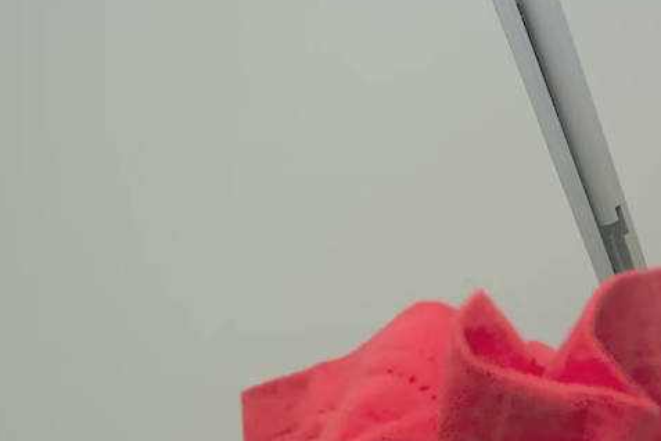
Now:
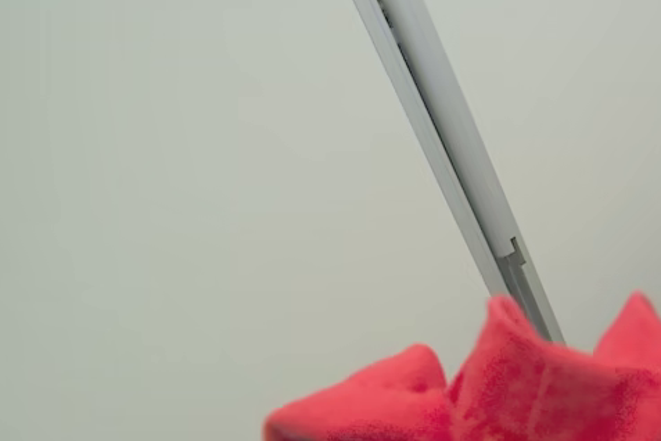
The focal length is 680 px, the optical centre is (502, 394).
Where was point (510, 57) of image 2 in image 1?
[629, 23]
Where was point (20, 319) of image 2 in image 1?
[161, 266]
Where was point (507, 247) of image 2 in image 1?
[612, 216]
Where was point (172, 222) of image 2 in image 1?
[300, 180]
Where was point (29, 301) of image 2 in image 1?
[170, 249]
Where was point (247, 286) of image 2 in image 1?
[364, 245]
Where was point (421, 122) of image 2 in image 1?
[538, 88]
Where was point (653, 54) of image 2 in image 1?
out of view
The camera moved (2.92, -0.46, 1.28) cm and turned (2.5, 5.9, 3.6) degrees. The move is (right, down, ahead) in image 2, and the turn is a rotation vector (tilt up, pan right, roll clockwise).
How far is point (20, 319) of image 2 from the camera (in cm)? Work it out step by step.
Same point in image 1: (161, 266)
Lens distortion: too large to triangulate
Depth ~ 51.2 cm
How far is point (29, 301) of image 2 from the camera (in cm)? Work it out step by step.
Same point in image 1: (170, 249)
Lens distortion: too large to triangulate
Depth ~ 51.5 cm
